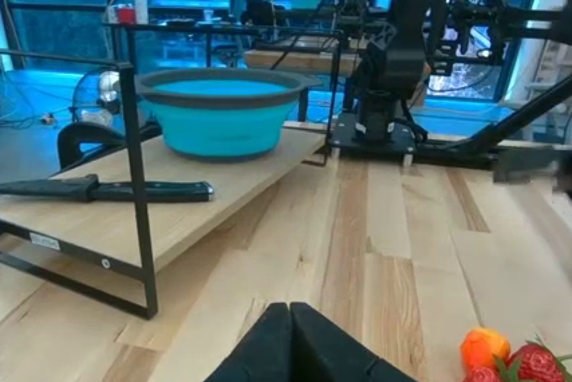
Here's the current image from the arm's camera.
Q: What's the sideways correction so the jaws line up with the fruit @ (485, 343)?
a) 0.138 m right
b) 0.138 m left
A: a
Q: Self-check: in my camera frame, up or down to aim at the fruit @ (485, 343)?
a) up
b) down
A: b
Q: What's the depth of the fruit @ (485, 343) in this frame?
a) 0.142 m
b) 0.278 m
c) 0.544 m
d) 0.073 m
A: b
